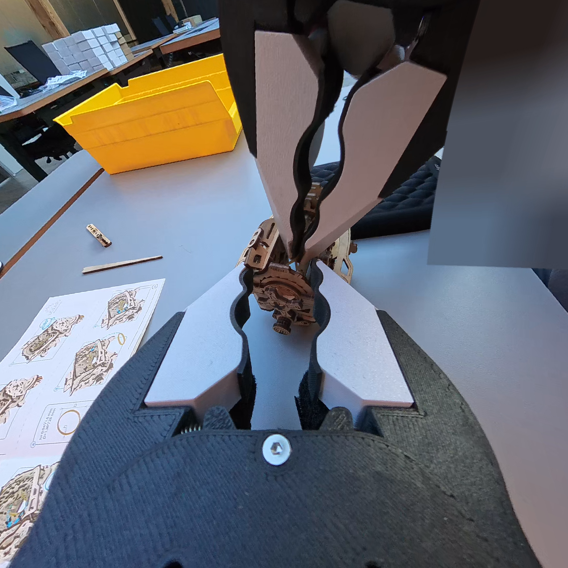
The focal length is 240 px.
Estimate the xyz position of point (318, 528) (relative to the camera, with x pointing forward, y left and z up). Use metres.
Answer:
(0.040, -0.006, -0.041)

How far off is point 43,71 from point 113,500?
14.517ft

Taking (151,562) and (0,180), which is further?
(0,180)

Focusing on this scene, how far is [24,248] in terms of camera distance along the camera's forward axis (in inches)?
14.13

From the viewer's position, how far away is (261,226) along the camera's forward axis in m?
0.15

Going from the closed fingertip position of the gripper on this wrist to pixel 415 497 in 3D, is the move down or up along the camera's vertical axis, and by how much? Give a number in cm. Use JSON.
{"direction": "down", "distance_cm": 5.3}

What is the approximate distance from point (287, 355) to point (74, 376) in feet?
0.58

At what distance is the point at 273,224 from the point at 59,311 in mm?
263

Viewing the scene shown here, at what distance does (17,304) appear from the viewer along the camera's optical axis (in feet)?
0.91

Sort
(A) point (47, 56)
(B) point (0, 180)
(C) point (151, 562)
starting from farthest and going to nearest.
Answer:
(B) point (0, 180)
(A) point (47, 56)
(C) point (151, 562)

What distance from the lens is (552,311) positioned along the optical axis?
0.16m

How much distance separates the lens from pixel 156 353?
0.252ft

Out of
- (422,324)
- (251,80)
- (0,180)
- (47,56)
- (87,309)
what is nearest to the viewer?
(251,80)

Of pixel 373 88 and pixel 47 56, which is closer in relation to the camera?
pixel 373 88

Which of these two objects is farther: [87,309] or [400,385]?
[87,309]

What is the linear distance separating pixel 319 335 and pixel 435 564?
5.4 centimetres

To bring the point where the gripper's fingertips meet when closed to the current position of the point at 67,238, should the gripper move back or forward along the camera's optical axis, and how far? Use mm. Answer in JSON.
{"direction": "forward", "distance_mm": 199}

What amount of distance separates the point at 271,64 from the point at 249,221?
8.11 inches

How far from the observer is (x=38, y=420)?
17.8 cm

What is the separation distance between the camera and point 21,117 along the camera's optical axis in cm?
161.8

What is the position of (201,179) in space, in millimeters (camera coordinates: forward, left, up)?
(382, 133, 168)

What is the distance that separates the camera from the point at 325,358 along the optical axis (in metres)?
0.07

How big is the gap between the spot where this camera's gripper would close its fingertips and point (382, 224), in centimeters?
12.2

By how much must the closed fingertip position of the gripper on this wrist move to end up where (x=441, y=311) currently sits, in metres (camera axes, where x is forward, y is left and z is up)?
(0.020, -0.115, -0.034)

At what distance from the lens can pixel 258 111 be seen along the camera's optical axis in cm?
9.4

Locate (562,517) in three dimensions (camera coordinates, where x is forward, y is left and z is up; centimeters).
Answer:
(10.5, -12.2, -10.2)

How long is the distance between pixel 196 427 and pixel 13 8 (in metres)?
6.79
